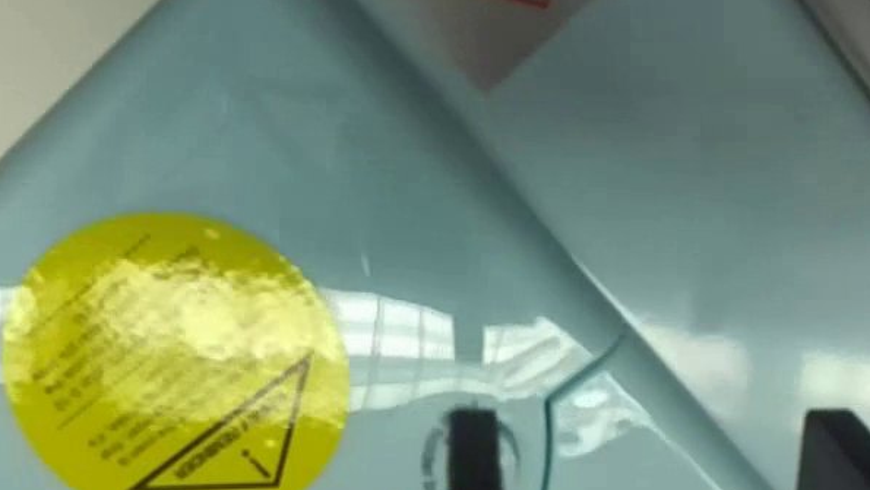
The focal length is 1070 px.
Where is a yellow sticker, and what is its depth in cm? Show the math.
Pixel: (177, 372)
Endpoints: (2, 371), (350, 371)
Size in the image = 350 − 2 = 348 px
Physical size ≈ 6.5 cm
Distance from the camera = focal length × physical size ÷ size in the image = 1070 × 6.5 ÷ 348 = 20.0 cm
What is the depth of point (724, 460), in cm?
21.1
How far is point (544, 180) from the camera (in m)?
0.192
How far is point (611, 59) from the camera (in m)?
0.184
